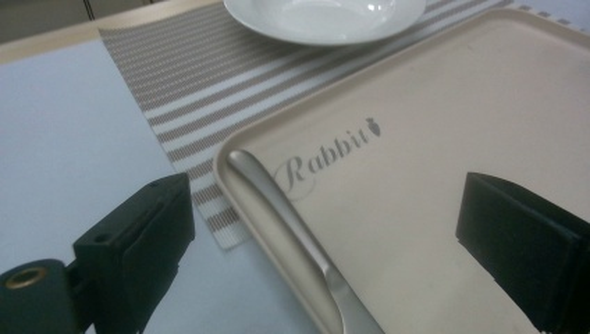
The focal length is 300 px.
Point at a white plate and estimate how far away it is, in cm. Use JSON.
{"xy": [316, 22], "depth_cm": 33.0}
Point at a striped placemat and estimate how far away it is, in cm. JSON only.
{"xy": [212, 75], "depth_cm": 28.3}
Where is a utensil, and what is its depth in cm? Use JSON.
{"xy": [240, 162], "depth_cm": 21.5}
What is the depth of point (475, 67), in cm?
28.5
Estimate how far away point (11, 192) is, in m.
0.205
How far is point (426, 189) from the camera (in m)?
0.204
